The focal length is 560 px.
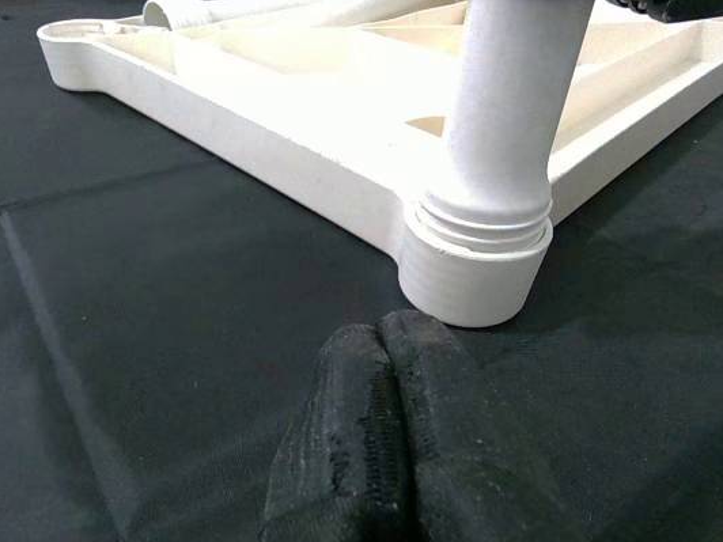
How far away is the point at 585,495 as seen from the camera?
6.69 inches

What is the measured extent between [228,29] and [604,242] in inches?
11.53

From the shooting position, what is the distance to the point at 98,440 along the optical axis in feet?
0.57

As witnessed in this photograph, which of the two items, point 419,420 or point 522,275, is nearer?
point 419,420

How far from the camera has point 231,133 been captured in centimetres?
30.4

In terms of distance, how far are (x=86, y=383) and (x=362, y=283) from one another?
114mm

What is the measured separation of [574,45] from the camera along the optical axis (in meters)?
0.17

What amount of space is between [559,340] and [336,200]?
116mm

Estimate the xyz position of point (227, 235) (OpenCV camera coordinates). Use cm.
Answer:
(-6.5, -1.7, 26.8)

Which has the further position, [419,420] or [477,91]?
[477,91]

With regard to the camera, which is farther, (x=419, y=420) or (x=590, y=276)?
(x=590, y=276)

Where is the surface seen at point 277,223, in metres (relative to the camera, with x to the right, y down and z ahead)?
(-0.042, -0.024, 0.276)

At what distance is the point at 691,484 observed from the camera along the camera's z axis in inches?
7.09

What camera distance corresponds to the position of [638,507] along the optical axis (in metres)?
0.17

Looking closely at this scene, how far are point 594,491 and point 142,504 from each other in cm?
13.7

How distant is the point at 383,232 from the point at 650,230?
0.15 m

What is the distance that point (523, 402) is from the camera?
0.19 meters

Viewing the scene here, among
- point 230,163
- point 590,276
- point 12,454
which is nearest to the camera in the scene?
point 12,454

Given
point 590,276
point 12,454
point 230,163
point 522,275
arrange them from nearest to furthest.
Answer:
1. point 12,454
2. point 522,275
3. point 590,276
4. point 230,163

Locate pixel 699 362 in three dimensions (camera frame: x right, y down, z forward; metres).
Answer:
(0.133, 0.036, 0.219)

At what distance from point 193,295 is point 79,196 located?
11.4cm

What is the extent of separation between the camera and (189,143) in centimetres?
34.8

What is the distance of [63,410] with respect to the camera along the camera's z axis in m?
0.18
